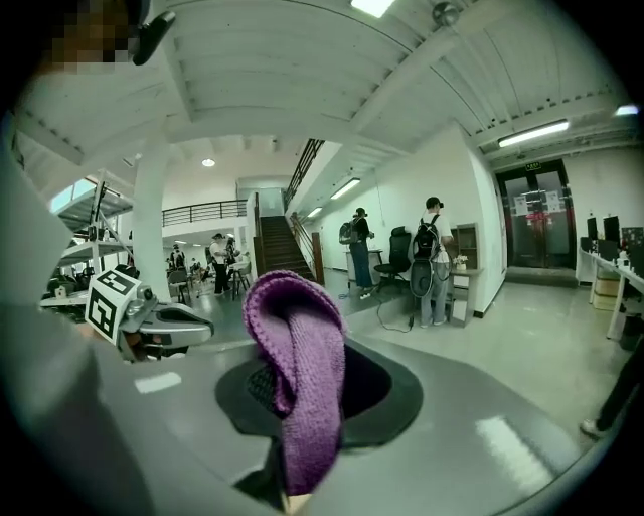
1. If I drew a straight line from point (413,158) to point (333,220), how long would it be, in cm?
331.9 centimetres
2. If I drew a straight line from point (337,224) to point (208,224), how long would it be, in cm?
539.4 centimetres
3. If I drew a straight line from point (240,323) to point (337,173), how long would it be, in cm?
322.1 centimetres
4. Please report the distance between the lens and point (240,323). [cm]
185.6 centimetres
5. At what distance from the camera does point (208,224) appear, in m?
5.516 metres
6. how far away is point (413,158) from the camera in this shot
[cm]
212.0 centimetres
